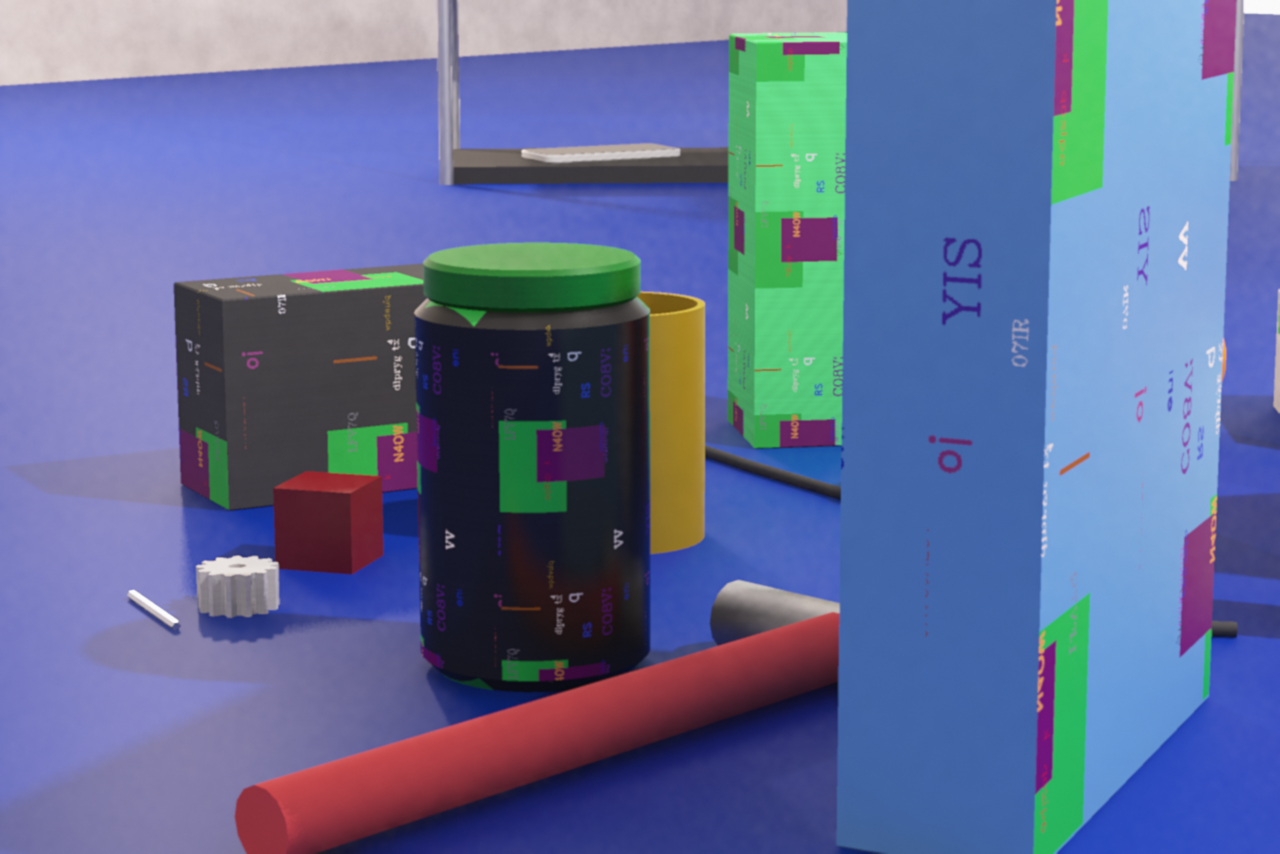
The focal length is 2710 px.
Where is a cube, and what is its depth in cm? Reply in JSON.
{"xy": [328, 522], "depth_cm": 113.1}
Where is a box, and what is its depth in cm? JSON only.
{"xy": [786, 238], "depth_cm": 136.4}
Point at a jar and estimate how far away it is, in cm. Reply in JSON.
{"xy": [533, 465], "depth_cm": 94.4}
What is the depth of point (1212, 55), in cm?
88.7
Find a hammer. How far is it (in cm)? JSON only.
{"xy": [553, 728], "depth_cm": 85.9}
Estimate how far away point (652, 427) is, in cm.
115.5
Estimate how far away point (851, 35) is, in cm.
76.1
